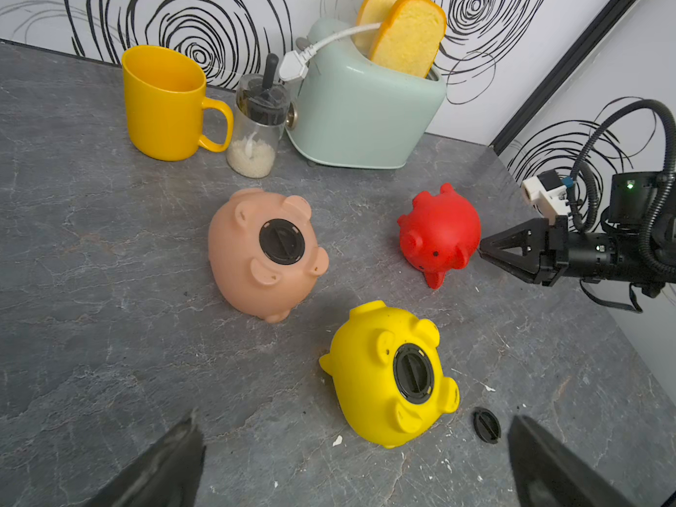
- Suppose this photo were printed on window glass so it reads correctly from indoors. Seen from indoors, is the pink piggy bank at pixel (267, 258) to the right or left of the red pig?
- left
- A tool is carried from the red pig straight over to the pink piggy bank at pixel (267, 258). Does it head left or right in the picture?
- left
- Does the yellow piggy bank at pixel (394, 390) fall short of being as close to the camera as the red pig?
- no
